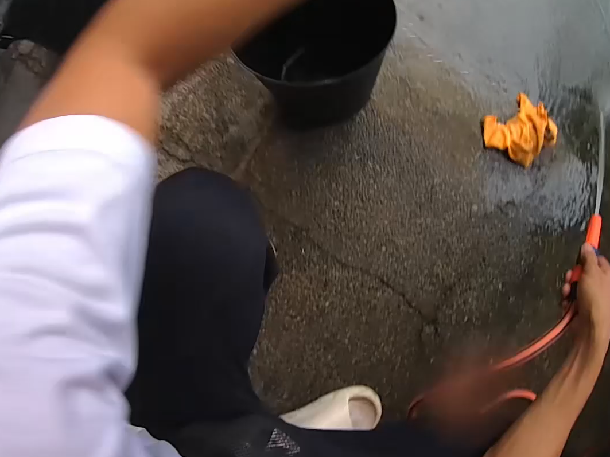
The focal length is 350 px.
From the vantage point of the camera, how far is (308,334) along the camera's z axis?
67.7 centimetres

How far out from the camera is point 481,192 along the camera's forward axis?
2.091 feet

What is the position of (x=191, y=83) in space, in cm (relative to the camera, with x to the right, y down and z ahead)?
(-25.0, -33.1, 71.6)

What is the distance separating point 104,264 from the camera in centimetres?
12.5

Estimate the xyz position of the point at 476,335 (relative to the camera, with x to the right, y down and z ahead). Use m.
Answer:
(0.351, 0.209, 0.633)

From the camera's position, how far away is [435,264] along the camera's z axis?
64.7cm

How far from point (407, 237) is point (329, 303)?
197mm

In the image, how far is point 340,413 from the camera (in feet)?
2.034

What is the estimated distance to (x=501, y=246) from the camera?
0.631m

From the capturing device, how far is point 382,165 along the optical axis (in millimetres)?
661

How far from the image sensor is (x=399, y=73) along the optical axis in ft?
2.160

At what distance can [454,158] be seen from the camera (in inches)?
25.37

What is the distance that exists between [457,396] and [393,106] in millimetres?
609

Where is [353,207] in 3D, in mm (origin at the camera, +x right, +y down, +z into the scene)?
(92, -40, 668)

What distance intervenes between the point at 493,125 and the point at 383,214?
0.989ft

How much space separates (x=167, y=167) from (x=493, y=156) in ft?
2.241
